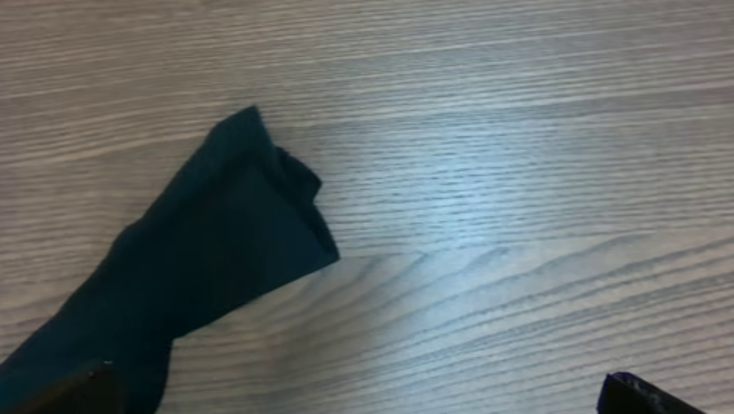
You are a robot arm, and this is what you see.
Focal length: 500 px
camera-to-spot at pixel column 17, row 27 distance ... 32.7 cm
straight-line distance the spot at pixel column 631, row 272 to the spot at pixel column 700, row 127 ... 10.9 cm
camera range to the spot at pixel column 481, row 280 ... 32.9 cm
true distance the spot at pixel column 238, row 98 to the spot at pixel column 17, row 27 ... 15.4 cm
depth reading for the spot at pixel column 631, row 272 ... 33.2 cm
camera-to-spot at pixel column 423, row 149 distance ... 33.1 cm
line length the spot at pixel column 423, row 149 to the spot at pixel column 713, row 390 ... 25.1 cm
